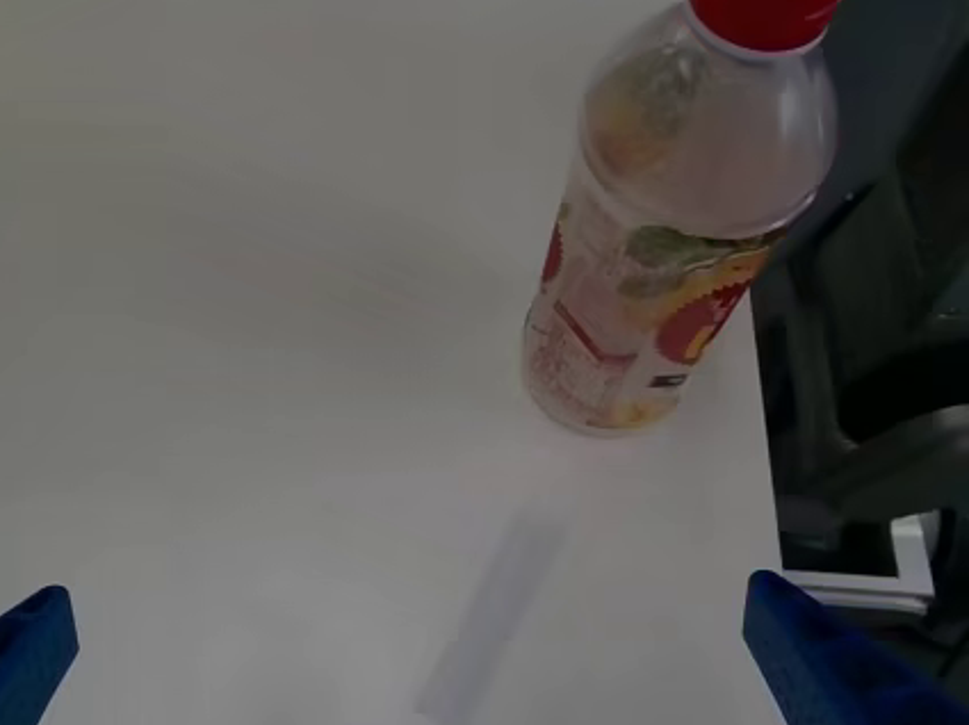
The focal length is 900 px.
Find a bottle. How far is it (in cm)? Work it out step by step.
Location: (673, 213)
Opposite edges: (591, 83), (795, 221)
Size in pixels = √((795 - 591)² + (221 - 83)²) = 246 px
Real size ≈ 6.4 cm
Distance = focal length · real size / size in pixels = 900 · 6.4 / 246 = 23.4 cm
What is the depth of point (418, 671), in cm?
31.5
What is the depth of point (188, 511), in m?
0.340
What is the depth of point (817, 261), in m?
0.583
